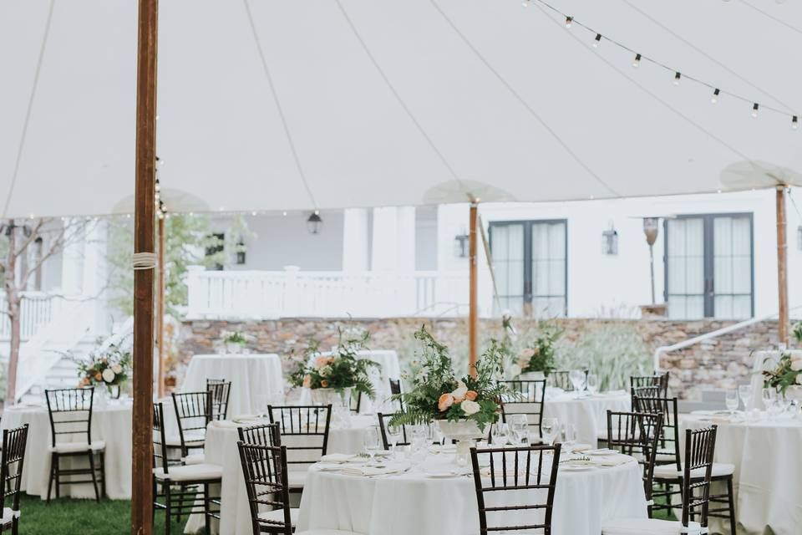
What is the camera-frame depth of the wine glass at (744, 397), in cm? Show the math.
Edges: (743, 384), (746, 410)
True span parallel to the image plane ≈ 19.5 cm
Span in pixels = sqrt((746 - 743)^2 + (410 - 384)^2) = 26 px
Focal length ≈ 1010 px
Distance from the camera = focal length * true span / span in pixels = 1010 * 19.5 / 26 = 757.5 cm
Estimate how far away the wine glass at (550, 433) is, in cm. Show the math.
Edges: (551, 418), (551, 445)
True span parallel to the image plane ≈ 14.3 cm
Span in pixels = 445 - 418 = 27 px
Distance from the camera = focal length * true span / span in pixels = 1010 * 14.3 / 27 = 534.9 cm
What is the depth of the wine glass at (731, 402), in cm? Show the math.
Edges: (732, 389), (732, 414)
True span parallel to the image plane ≈ 18.4 cm
Span in pixels = 414 - 389 = 25 px
Distance from the camera = focal length * true span / span in pixels = 1010 * 18.4 / 25 = 743.4 cm
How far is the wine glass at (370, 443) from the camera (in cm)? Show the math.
Edges: (372, 426), (368, 462)
True span parallel to the image plane ≈ 19.4 cm
Span in pixels = sqrt((372 - 368)^2 + (462 - 426)^2) = 36 px
Distance from the camera = focal length * true span / span in pixels = 1010 * 19.4 / 36 = 544.3 cm
